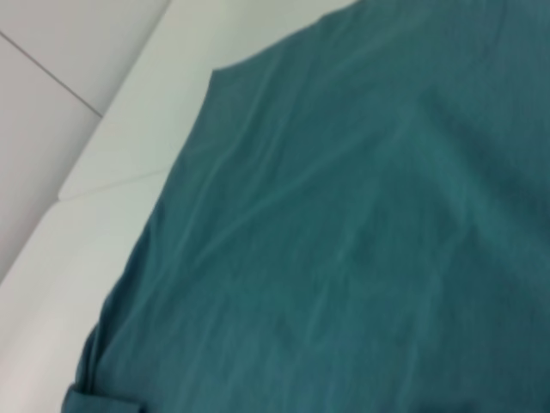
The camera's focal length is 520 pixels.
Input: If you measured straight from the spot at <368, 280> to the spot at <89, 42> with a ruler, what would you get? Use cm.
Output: Roughly 82 cm.
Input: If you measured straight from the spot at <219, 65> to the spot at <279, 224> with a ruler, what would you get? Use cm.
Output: Roughly 37 cm.
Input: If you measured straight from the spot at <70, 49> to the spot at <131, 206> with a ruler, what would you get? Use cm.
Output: Roughly 45 cm.
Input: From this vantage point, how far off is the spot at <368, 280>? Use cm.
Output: Roughly 31 cm.
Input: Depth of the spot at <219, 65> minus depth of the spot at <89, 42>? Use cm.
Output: Roughly -25 cm.
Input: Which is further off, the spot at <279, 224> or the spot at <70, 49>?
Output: The spot at <70, 49>.
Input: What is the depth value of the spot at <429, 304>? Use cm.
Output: Roughly 28 cm.
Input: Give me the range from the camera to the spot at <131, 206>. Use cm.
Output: Roughly 62 cm.
